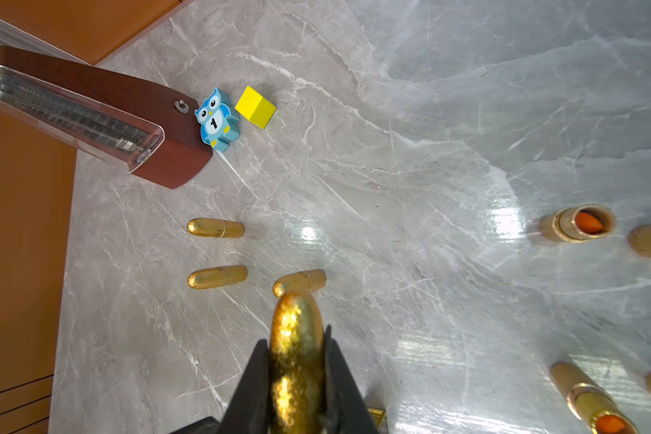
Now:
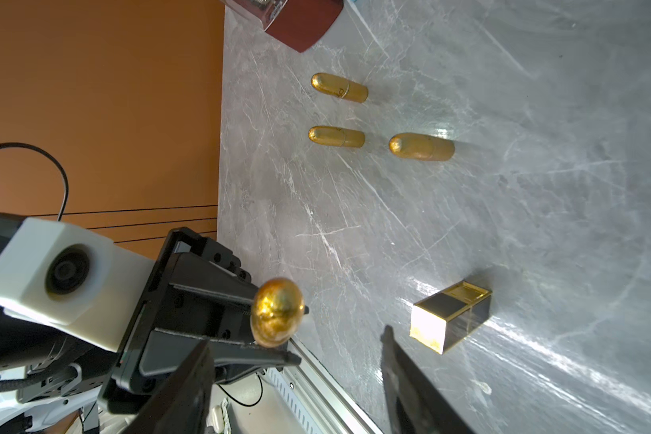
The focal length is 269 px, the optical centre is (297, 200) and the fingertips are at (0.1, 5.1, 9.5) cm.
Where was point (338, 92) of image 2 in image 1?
[216, 233]
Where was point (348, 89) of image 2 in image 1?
[225, 228]
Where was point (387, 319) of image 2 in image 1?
out of view
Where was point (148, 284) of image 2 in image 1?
out of view
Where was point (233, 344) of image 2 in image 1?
out of view
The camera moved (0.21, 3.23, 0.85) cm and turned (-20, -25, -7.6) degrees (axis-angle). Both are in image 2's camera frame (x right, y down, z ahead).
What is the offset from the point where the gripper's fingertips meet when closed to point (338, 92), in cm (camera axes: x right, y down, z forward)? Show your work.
Match in image 1: (216, 233)
Lens distortion: small, but non-square pixels can throw off triangulation
Estimated depth ≈ 28.1 cm
Right of the camera ≈ 4.4 cm
Down from the camera ≈ -10.5 cm
From the fingertips = (right, down, depth) − fingertips = (4.4, -10.5, 28.1) − (0.1, 5.1, 9.5) = (4.3, -15.6, 18.6) cm
Is that point where the fingertips would close? no
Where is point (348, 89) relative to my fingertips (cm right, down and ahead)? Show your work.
Match in image 1: (225, 228)
Lens distortion: small, but non-square pixels can throw off triangulation
Estimated depth ≈ 28.4 cm
Right of the camera ≈ 5.4 cm
Down from the camera ≈ -11.0 cm
From the fingertips = (right, down, depth) − fingertips = (5.4, -11.0, 28.4) − (0.1, 5.1, 9.5) = (5.3, -16.1, 18.9) cm
Is that point where the fingertips would close? no
